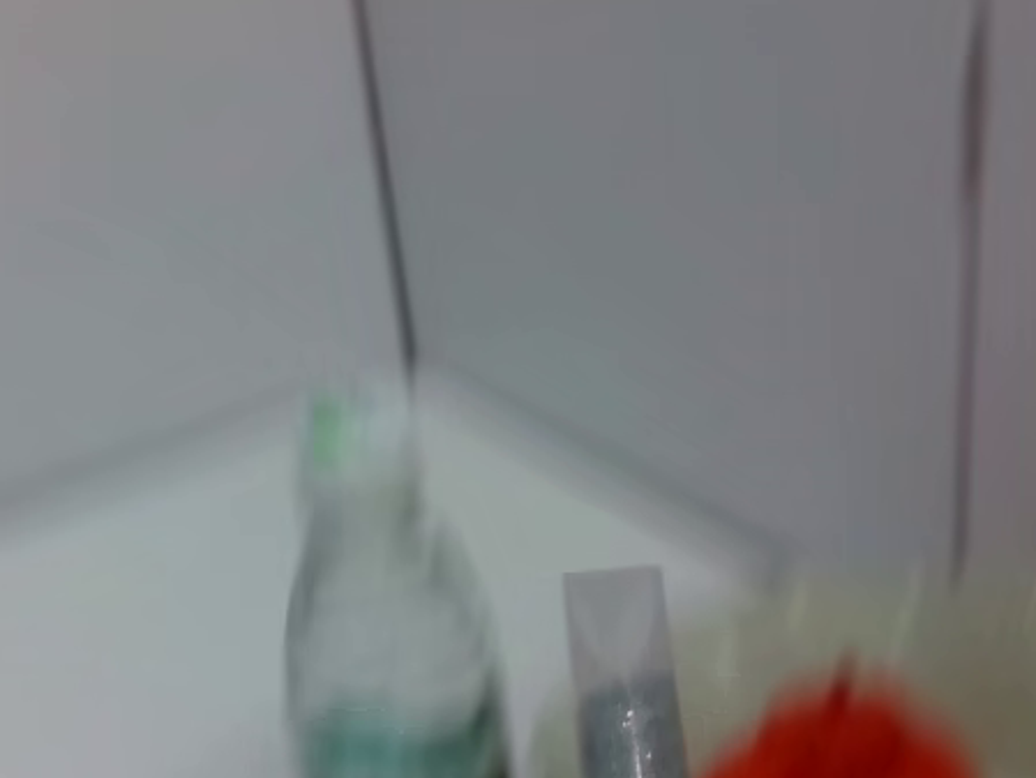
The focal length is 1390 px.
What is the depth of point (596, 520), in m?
0.651
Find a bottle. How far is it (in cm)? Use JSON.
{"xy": [393, 668], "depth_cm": 35.2}
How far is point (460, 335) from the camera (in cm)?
77.4
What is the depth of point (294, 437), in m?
0.797
